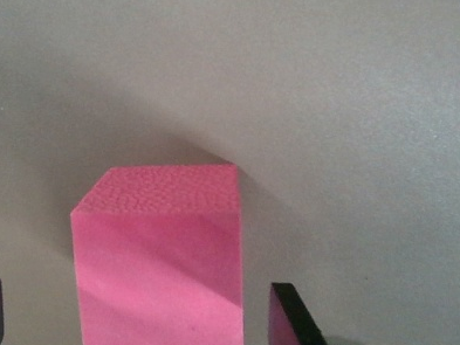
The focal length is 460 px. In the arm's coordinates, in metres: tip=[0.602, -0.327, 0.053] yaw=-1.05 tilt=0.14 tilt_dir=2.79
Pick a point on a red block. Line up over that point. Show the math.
Red block: pixel (159, 269)
Going straight down, the gripper lands at: (136, 305)
Error right in the picture ≈ 0.009 m
Error up in the picture ≈ 0.016 m
Picture right, in the arm's axes = (cos(yaw), sin(yaw)) = (cos(-1.05), sin(-1.05)) = (0.498, -0.867)
Picture up, in the arm's axes = (-sin(yaw), cos(yaw)) = (0.867, 0.498)
Move = error right × picture right + error up × picture up = 0.009 × (0.498, -0.867) + 0.016 × (0.867, 0.498) = (0.018, 0.000) m
New position = tip + move = (0.602, -0.327) + (0.018, 0.000) = (0.620, -0.327) m
Length of the move = √(0.018² + 0.000²) = 0.018 m
Lined up already (within 0.02 m)? 0.018 < 0.02, so yes
